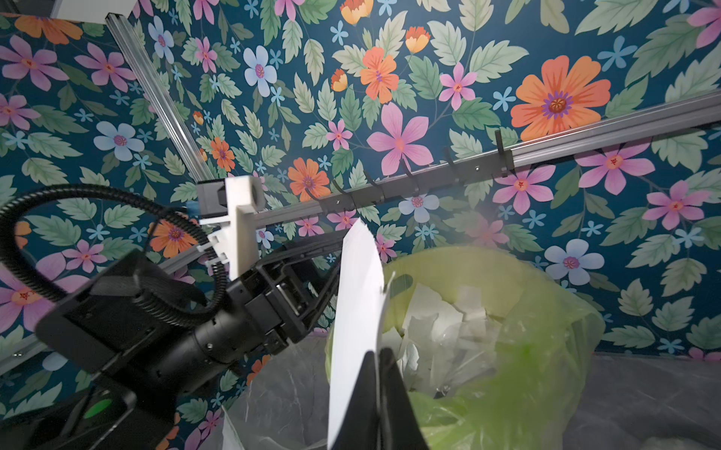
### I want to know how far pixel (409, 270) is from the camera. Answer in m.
0.414

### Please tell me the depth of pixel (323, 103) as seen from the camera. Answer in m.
0.511

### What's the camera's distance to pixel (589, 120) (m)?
0.353

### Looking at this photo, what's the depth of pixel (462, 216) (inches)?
19.5

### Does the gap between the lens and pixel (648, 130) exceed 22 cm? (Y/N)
Y

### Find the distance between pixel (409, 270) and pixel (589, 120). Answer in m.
0.324

